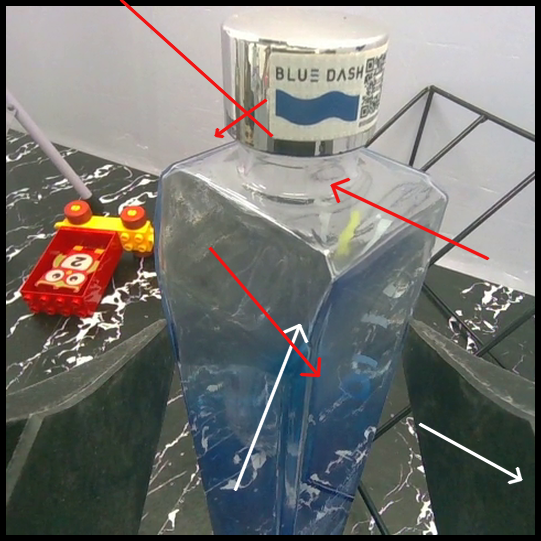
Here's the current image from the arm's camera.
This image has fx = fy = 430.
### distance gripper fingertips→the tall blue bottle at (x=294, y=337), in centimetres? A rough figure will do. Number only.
4

